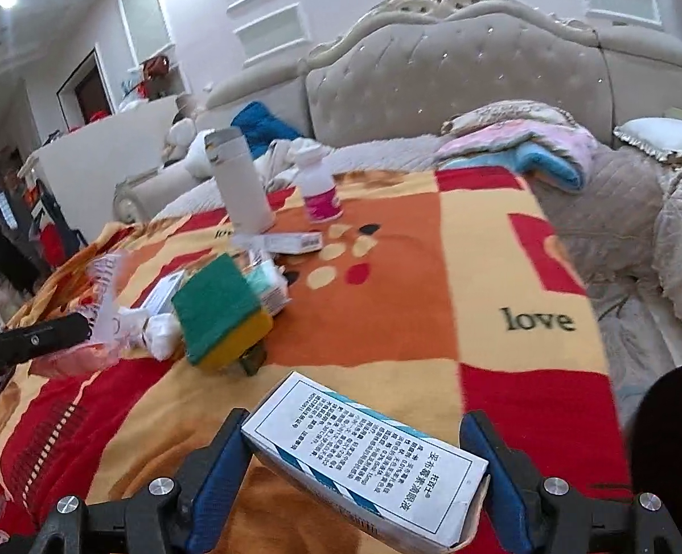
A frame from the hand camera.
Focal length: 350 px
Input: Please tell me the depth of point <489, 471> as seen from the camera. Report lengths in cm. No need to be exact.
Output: 8 centimeters
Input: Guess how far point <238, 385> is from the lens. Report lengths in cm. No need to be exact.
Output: 25 centimeters
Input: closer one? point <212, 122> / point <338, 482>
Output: point <338, 482>
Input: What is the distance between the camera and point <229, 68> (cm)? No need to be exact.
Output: 194 centimeters
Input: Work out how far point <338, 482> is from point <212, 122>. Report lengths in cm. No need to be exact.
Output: 238 centimeters
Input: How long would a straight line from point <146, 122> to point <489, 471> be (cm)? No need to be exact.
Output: 245 centimeters
